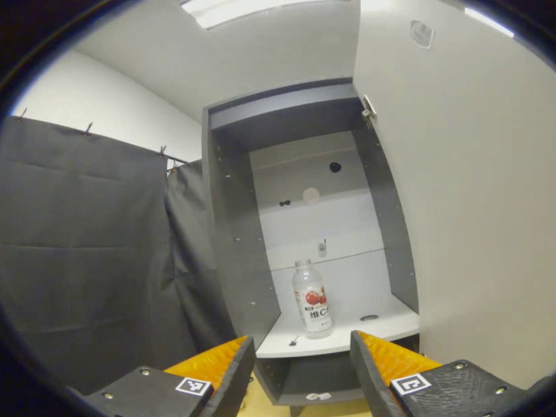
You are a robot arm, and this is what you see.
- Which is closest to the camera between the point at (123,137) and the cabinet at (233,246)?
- That's the cabinet at (233,246).
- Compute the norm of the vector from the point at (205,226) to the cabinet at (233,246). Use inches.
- 29.9 inches or so.
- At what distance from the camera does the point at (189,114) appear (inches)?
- Approximately 98.5 inches.
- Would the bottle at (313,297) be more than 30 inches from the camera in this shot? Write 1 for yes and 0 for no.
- 0
